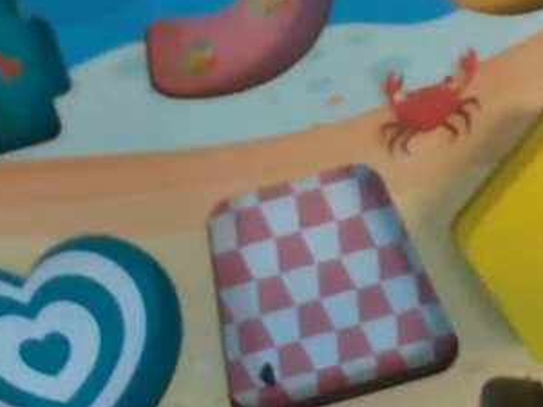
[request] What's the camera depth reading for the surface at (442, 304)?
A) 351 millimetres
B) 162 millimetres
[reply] B
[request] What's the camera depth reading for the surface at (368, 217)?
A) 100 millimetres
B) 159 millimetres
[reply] B
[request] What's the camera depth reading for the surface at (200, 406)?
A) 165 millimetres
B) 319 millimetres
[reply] A
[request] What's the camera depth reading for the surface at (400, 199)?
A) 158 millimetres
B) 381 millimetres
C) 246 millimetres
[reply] A
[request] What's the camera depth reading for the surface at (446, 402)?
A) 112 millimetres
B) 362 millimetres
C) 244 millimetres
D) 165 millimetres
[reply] D
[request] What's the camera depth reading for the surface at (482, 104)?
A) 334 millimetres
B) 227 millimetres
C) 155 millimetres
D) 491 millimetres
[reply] C
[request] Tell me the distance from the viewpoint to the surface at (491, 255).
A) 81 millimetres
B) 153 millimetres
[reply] B
